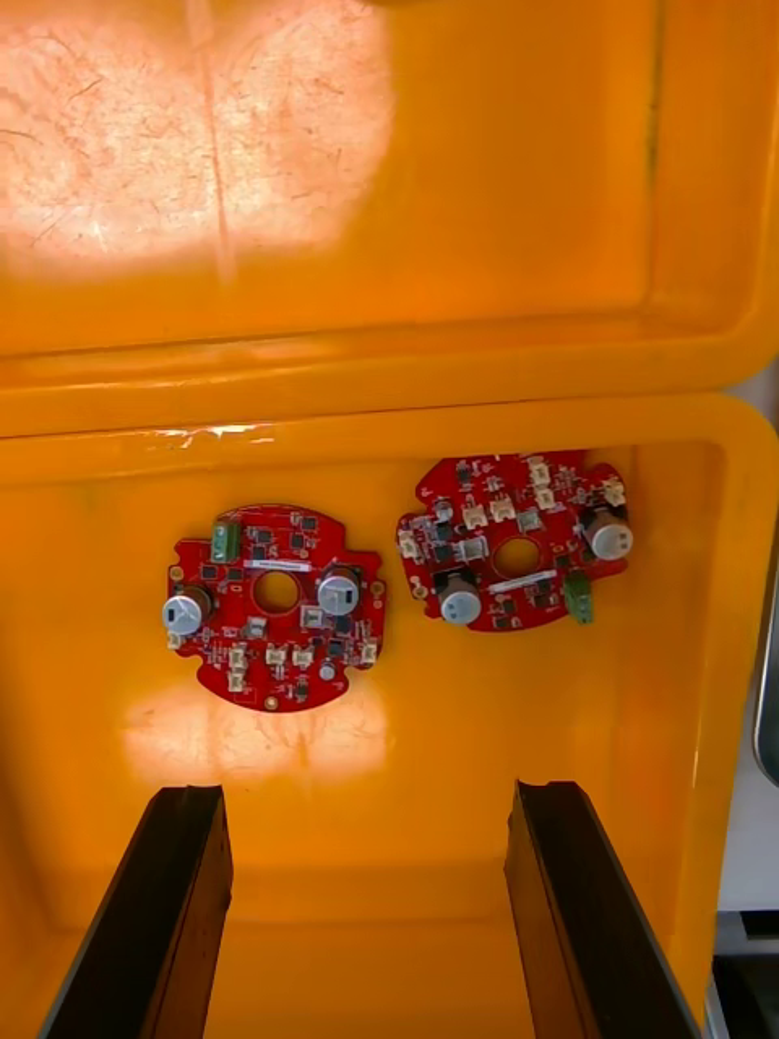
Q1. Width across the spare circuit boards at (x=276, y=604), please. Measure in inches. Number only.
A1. 3.4

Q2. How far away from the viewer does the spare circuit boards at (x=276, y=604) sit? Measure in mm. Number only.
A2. 272

